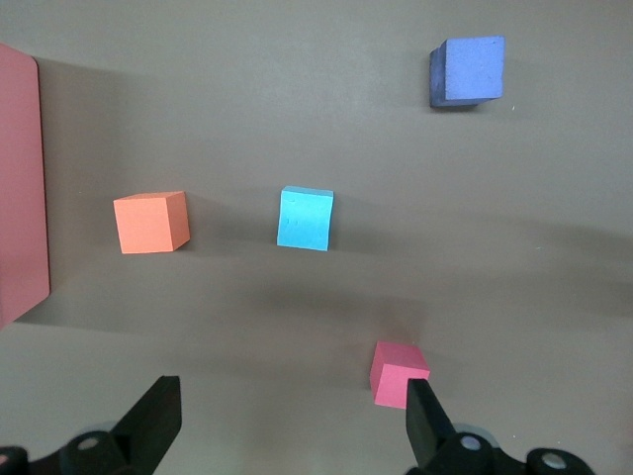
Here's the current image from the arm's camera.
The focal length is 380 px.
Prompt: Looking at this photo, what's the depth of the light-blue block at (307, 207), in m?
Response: 0.421

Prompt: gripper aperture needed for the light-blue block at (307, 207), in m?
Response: 0.054

